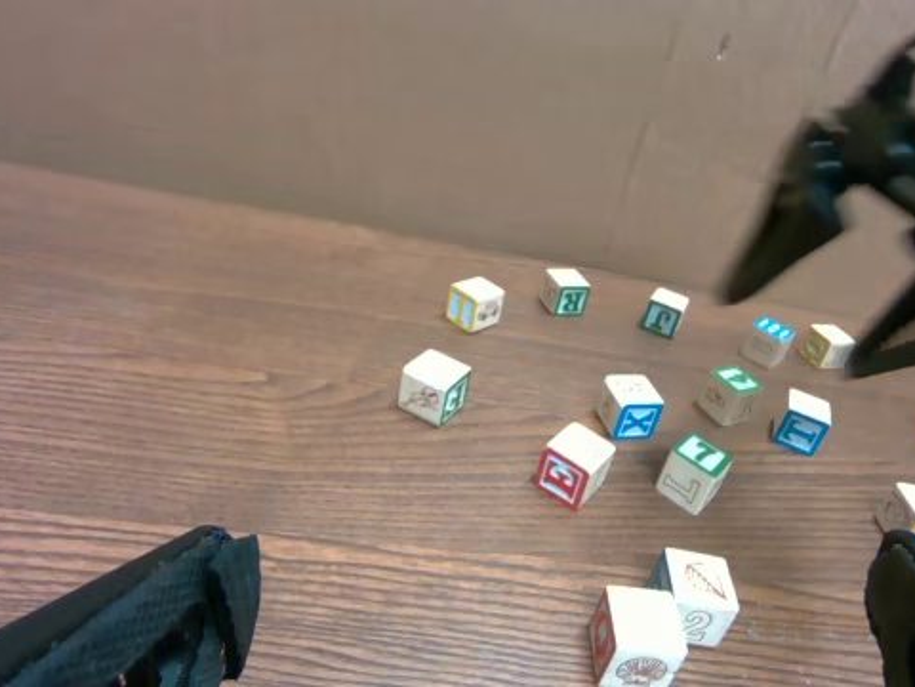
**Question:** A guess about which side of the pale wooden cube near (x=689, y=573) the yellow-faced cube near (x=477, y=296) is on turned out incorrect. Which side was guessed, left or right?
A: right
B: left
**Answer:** A

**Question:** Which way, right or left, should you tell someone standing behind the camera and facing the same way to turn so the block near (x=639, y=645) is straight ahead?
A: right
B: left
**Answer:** A

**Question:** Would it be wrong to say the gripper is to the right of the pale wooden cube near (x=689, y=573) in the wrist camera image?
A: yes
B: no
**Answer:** A

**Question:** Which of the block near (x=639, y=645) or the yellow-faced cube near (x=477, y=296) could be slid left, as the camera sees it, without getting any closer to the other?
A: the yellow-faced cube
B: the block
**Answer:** A

